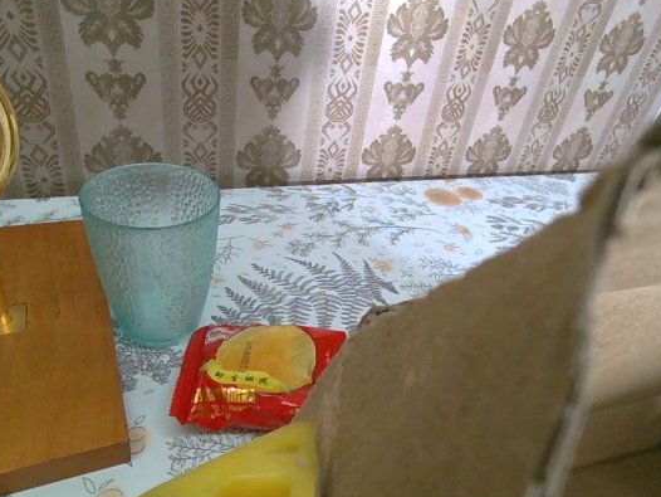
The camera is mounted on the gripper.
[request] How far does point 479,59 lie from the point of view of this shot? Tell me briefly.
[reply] From the lens, point 479,59 is about 53.8 centimeters away.
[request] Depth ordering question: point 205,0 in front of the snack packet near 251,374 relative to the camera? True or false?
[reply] False.
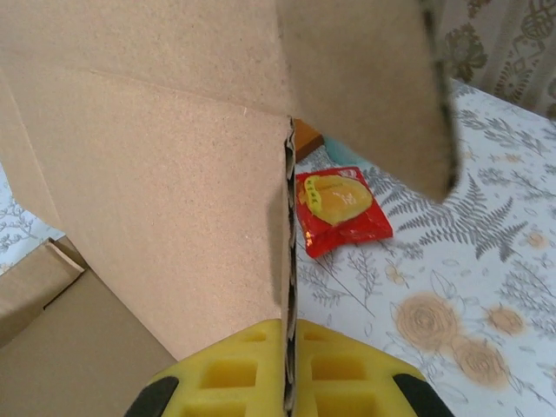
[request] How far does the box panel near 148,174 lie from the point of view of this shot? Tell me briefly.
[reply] From the lens, the box panel near 148,174 is about 13.1 centimeters away.
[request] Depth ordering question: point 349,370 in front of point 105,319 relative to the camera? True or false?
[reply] True.
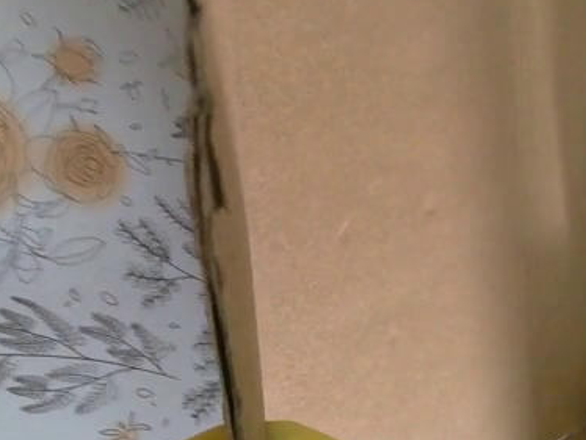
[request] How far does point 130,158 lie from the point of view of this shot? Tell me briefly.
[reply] From the lens, point 130,158 is about 22.8 centimeters away.
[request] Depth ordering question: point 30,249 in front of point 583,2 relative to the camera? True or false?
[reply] True.
